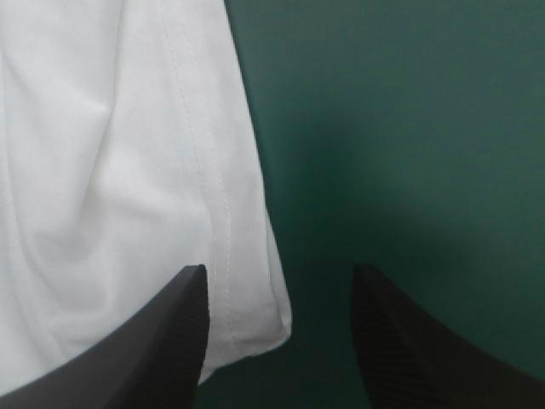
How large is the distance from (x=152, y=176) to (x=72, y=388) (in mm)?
90

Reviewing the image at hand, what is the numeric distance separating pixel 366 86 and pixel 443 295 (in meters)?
0.075

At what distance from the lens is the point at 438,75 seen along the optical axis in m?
0.138

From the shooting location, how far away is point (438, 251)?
0.469 ft

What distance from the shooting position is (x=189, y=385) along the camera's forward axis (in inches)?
4.01

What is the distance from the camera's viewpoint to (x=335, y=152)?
14.4cm

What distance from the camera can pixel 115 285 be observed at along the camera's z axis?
151mm

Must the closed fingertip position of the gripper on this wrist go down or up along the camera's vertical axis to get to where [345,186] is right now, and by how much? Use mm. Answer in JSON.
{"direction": "up", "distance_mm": 32}

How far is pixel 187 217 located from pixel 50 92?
0.062 m

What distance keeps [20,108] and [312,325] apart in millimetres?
125

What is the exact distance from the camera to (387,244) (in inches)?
5.70

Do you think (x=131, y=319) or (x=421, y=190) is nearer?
(x=131, y=319)

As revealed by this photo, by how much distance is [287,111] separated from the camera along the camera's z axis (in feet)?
0.474

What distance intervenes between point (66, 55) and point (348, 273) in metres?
0.120

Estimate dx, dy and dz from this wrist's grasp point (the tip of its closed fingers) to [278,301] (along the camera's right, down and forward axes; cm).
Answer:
(0.1, 0.9, 2.6)

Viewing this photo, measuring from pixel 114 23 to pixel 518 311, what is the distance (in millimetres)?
164

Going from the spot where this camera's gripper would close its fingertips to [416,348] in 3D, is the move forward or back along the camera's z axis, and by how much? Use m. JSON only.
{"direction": "back", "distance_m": 0.045}

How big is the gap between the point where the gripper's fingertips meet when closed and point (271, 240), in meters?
0.028

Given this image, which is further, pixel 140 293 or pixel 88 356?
pixel 140 293

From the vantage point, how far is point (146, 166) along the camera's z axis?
0.147 meters

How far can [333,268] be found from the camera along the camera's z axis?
0.148 m

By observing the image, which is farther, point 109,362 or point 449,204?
point 449,204

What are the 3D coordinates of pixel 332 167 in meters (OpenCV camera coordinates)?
(0.021, -0.006, 0.144)

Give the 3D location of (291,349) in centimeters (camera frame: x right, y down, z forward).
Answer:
(0.7, 6.0, 15.3)

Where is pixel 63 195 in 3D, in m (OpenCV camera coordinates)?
(-0.071, 0.004, 0.145)
